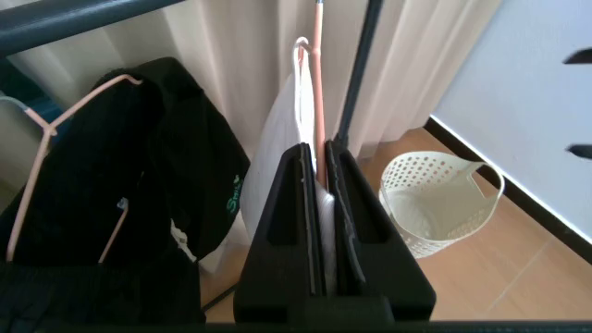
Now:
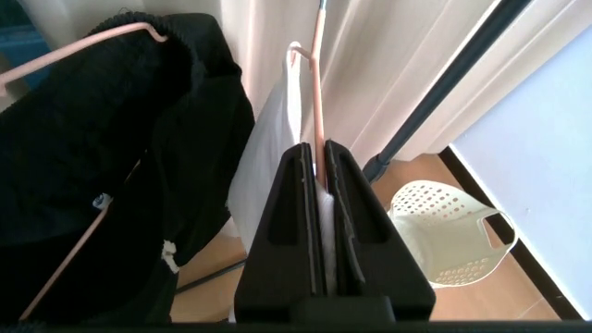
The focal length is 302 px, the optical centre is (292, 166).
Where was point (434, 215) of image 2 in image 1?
[429, 182]
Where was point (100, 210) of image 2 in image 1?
[122, 210]
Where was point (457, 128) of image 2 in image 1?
[432, 100]
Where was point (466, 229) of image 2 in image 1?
[459, 187]
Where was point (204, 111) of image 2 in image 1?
[184, 125]
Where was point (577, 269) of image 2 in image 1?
[572, 201]
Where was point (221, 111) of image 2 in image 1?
[197, 123]
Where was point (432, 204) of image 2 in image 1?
[424, 173]
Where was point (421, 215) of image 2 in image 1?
[417, 185]
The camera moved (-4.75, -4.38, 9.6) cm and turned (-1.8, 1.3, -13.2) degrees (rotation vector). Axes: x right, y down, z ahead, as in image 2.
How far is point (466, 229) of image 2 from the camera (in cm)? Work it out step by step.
Same point in image 1: (459, 187)
Lens distortion: small
Without the rotation = (459, 187) rotated by (1.8, -1.3, 13.2) degrees = (442, 214)
Disparity in x = 442 − 466 = -24 px
Pixels from centre = 442 − 292 = 150 px
Depth = (focal length × move right − pixels from centre × move ahead) / disparity = (302 × (-4.75) − 150 × 9.6) / (-24) = (-1434.5 − 1440) / (-24) = -2874.5 / (-24) = 119.8 cm
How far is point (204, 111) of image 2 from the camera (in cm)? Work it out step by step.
Same point in image 1: (184, 125)
Lens distortion: small
Without the rotation = (184, 125) rotated by (1.8, -1.3, 13.2) degrees = (189, 90)
Disparity in y = 90 − 111 = -21 px
Pixels from centre = 90 − 166 = -76 px
Depth = (focal length × move down − pixels from centre × move ahead) / disparity = (302 × (-4.38) − (-76) × 9.6) / (-21) = (-1322.76 − (-729.6)) / (-21) = -593.16 / (-21) = 28.2 cm
